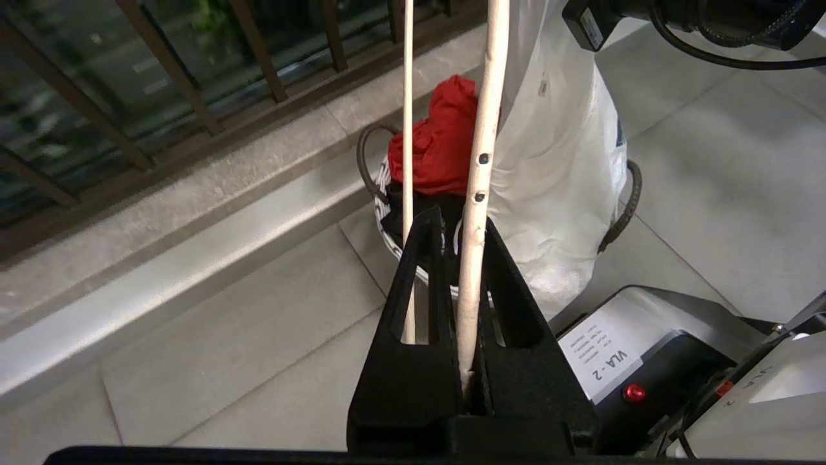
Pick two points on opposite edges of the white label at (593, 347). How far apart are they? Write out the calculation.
Actual size ≈ 10.1 cm
Endpoints: (576, 327), (622, 380)
Size in pixels = √((622 − 576)² + (380 − 327)²) = 70 px
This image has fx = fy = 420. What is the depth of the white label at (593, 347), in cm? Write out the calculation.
Depth = focal length × actual size ÷ size in pixels = 420 × 10.1 ÷ 70 = 60.6 cm
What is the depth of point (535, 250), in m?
0.55
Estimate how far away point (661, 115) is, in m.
1.14
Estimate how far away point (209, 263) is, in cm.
92.1
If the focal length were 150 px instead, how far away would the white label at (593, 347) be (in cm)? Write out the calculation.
Depth = focal length × actual size ÷ size in pixels = 150 × 10.1 ÷ 70 = 21.6 cm
